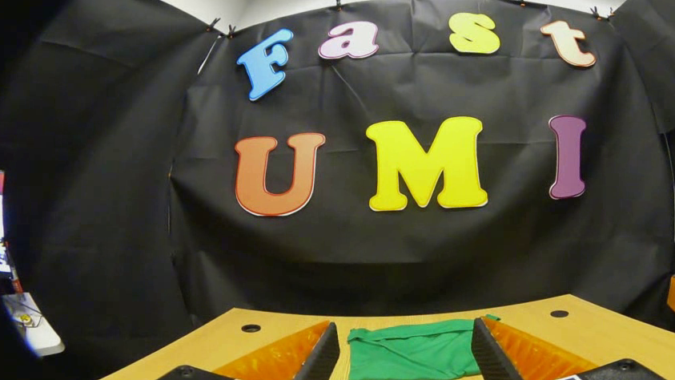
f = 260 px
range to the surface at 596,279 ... 43.3 cm
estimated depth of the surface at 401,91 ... 69.4 cm
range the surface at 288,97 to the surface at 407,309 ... 83.5 cm
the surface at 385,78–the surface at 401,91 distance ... 7.2 cm
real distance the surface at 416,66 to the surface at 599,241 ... 84.8 cm
